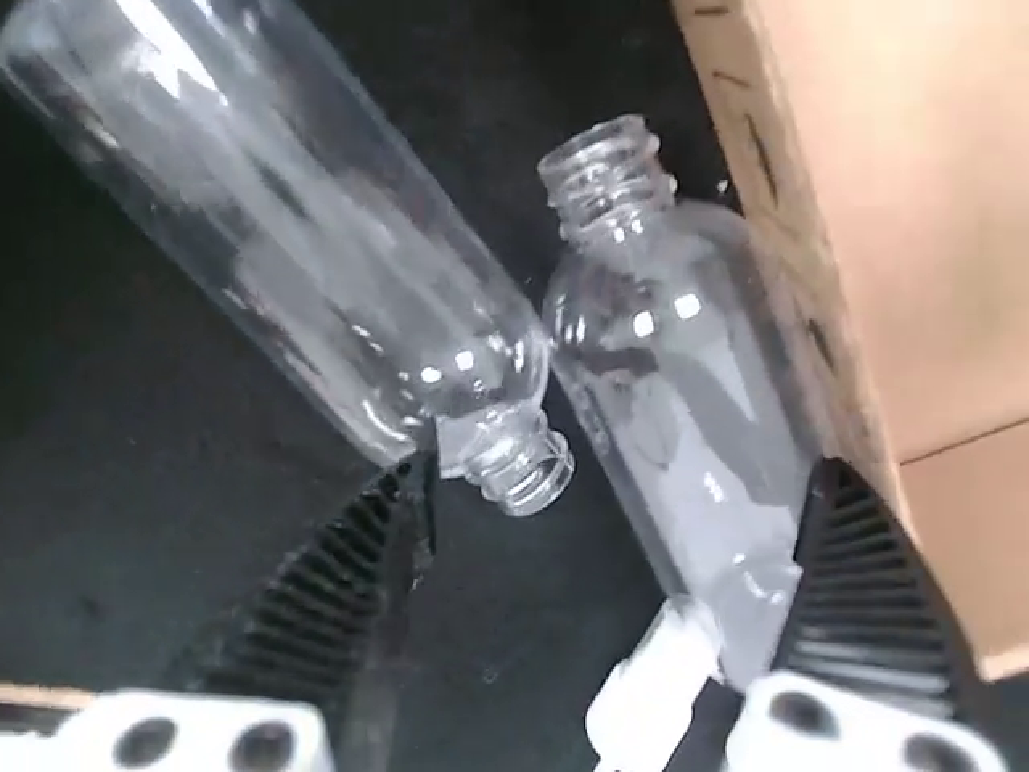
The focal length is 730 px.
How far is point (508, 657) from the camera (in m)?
0.19
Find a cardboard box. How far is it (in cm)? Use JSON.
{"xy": [870, 116], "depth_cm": 13.2}
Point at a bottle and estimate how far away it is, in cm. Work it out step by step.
Pixel: (663, 365)
Opposite edges: (585, 430), (780, 374)
Span in the image = sqrt((780 - 585)^2 + (430 - 374)^2) = 203 px
Actual span: about 3.5 cm
Distance from the camera = focal length * actual span / span in the image = 730 * 3.5 / 203 = 12.6 cm
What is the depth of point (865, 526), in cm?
10.4
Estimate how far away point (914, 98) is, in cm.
13.1
